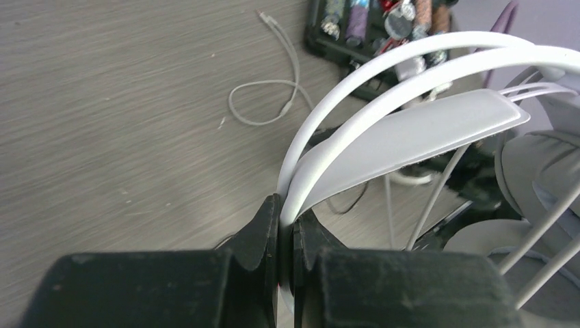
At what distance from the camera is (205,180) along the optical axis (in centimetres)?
48.4

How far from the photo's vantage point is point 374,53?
58.8cm

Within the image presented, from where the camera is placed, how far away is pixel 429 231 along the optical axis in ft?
2.055

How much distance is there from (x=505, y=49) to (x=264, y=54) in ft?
1.673

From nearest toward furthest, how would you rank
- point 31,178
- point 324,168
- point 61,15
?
point 324,168 → point 31,178 → point 61,15

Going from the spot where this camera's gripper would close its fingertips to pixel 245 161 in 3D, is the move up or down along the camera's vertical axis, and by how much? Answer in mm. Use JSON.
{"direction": "up", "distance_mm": 25}

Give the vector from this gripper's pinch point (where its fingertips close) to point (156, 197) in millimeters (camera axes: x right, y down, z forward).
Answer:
(-203, 31, 306)

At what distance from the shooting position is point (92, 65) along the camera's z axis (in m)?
0.452

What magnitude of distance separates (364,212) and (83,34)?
56.7 cm

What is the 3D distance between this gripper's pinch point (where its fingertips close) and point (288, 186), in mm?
38

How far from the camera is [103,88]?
0.452 meters

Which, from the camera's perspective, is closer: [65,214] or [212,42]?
[65,214]

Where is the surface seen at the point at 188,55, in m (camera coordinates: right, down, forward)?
(-0.174, -0.191, 0.506)

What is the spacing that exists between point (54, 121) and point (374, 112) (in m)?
0.497

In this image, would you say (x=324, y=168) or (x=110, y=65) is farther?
(x=110, y=65)

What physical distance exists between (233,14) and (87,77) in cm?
27.1

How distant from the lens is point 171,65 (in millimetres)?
494

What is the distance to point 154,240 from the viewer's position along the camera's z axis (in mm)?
445

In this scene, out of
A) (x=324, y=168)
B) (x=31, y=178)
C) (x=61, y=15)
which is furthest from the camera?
(x=61, y=15)

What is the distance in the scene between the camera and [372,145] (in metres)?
0.106

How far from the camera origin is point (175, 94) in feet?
1.603

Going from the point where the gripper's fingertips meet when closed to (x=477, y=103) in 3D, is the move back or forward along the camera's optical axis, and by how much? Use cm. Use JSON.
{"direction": "back", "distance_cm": 4.6}

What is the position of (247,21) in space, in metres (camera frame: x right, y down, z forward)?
(-0.080, -0.273, 0.555)

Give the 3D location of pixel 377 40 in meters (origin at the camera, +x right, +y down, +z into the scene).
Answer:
(0.178, -0.255, 0.598)

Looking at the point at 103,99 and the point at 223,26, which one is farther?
the point at 223,26

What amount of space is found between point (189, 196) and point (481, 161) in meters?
0.418

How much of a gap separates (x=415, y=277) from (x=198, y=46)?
1.833 ft
